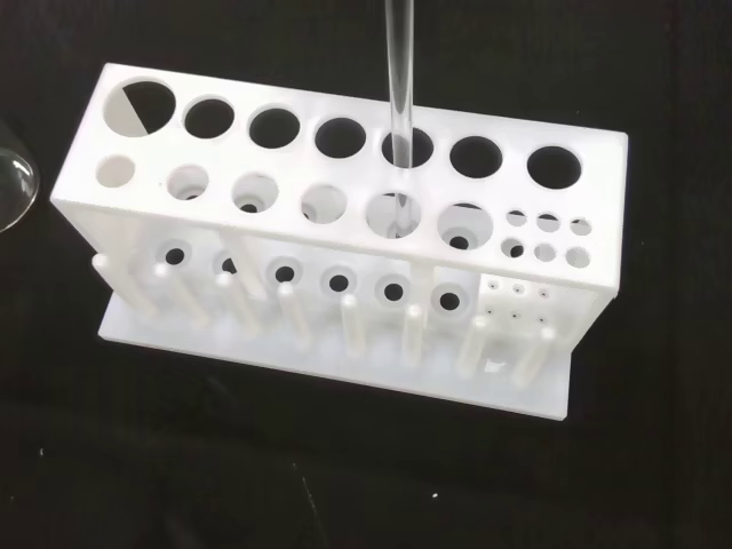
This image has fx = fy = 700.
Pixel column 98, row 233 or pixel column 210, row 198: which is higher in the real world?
pixel column 210, row 198
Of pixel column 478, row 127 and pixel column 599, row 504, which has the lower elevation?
pixel column 599, row 504
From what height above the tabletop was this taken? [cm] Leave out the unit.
33.1
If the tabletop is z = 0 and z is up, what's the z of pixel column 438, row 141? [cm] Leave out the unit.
8.9
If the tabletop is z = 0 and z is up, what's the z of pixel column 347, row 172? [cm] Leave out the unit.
8.8
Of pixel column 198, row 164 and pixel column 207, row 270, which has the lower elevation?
pixel column 207, row 270
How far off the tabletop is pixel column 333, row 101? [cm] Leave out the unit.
8.8
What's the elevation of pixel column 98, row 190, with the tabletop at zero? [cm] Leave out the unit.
8.7
